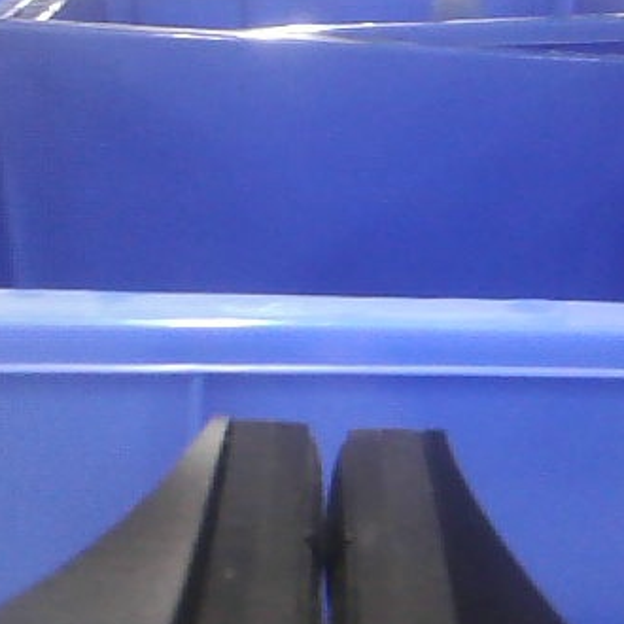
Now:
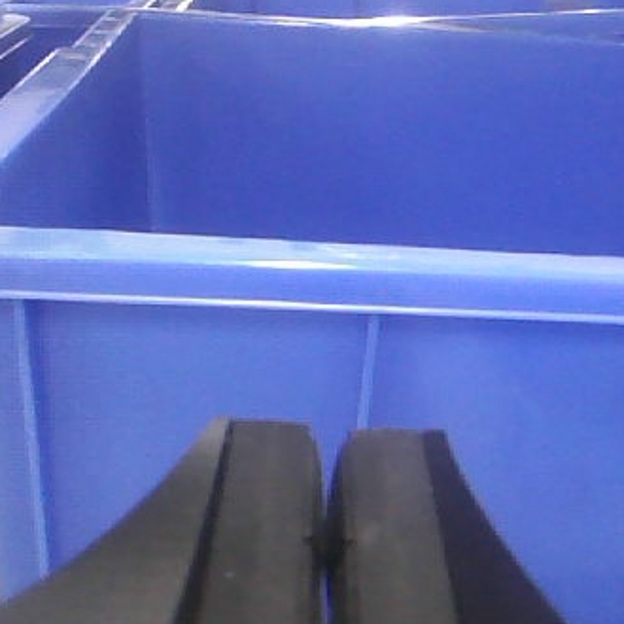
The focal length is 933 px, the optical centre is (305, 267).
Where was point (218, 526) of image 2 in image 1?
on the gripper
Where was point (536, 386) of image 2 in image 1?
hidden
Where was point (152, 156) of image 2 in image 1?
[10, 178]
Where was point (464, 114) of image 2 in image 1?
[344, 129]
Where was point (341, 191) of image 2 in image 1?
[218, 212]
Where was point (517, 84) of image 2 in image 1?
[397, 97]
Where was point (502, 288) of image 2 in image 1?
[339, 342]
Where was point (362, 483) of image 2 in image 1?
on the gripper
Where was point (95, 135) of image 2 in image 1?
out of view
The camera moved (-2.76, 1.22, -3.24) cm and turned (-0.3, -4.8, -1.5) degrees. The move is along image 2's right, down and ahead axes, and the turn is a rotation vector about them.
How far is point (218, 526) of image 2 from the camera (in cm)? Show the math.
In image 1: it moves with the camera, so can't triangulate
Depth: about 9.4 cm
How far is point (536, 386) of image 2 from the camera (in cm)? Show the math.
In image 1: hidden, so can't triangulate
Depth: about 28.2 cm
